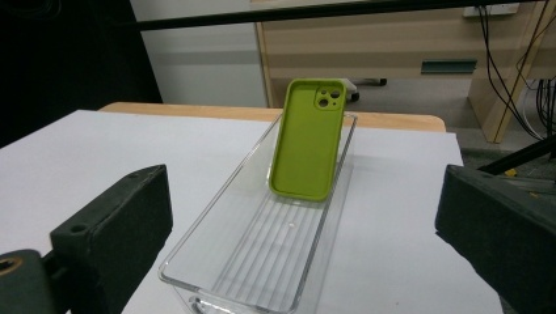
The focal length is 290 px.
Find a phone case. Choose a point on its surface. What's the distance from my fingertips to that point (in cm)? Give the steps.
Where the fingertips would meet: pixel (299, 173), depth ≈ 11.2 cm
Phone case: pixel (306, 153), depth ≈ 34.5 cm
Forward = object depth - fingertip depth = 34.5 - 11.2 = 23.3 cm
Right of the fingertips ≈ 2.6 cm
Down from the fingertips ≈ -1.0 cm
Total distance = √(forward² + right² + down²) = √(23.3² + 2.6² + (-1.0)²) = 23.5 cm
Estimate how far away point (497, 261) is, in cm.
7.1
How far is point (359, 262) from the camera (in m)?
0.26
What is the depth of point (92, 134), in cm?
57.1
